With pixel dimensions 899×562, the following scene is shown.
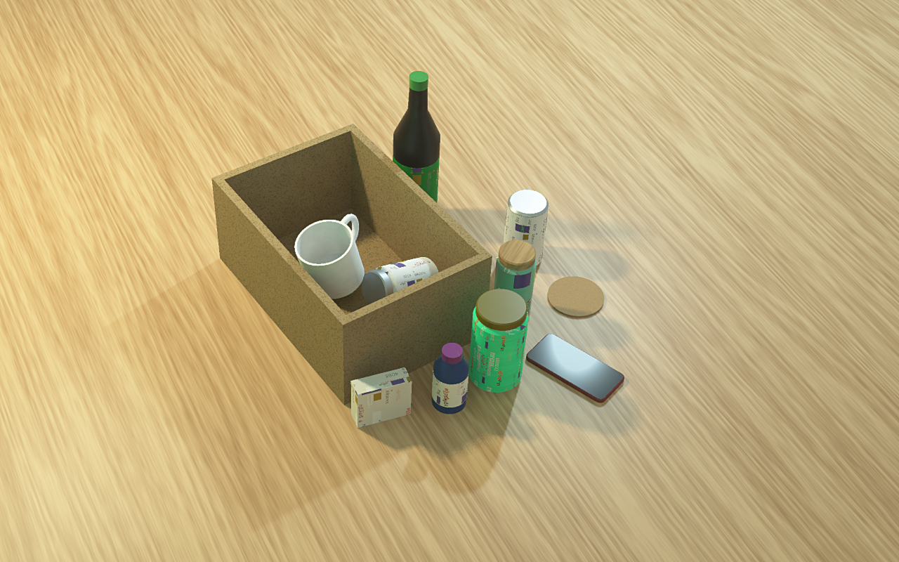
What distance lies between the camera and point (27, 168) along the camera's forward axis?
231.6cm

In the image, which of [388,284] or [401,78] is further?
[401,78]

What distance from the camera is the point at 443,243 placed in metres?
2.039

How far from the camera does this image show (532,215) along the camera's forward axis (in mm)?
2103

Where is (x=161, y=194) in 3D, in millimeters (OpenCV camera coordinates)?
(-495, -148, 2282)

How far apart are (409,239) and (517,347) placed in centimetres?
30.8

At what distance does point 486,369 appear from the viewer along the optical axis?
1952 mm

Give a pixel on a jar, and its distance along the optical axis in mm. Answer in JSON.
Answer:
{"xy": [516, 269], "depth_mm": 2004}

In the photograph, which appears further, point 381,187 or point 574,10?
point 574,10

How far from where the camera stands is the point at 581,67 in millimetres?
2615

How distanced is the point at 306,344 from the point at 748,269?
75.5cm

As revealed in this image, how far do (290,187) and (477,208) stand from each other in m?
0.339

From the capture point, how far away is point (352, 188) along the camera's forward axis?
2239 mm

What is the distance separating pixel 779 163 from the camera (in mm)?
2421

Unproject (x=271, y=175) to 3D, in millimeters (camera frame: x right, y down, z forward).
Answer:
(-283, -168, 2111)

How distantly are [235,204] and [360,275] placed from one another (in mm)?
226

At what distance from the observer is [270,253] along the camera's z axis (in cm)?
196.9

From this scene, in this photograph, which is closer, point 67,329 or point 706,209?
point 67,329
